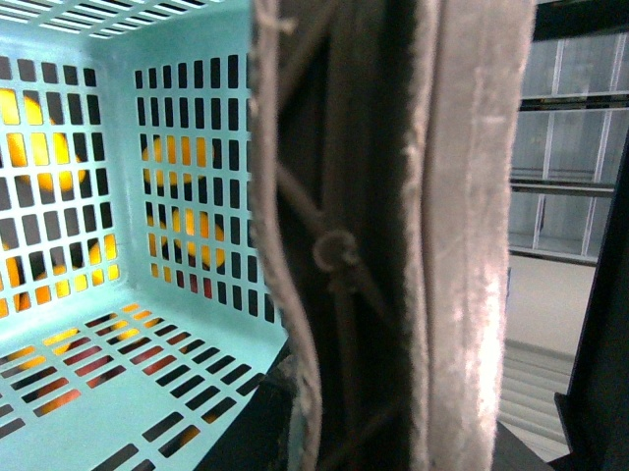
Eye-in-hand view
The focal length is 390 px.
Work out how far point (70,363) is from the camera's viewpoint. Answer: 278mm
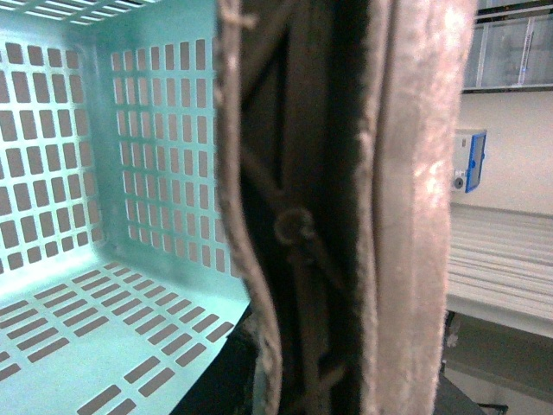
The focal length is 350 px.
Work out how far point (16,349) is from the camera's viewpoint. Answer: 195mm
